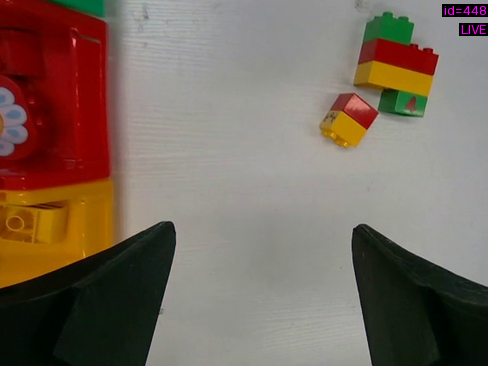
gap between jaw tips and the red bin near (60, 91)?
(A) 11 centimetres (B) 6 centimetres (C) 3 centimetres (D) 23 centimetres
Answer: D
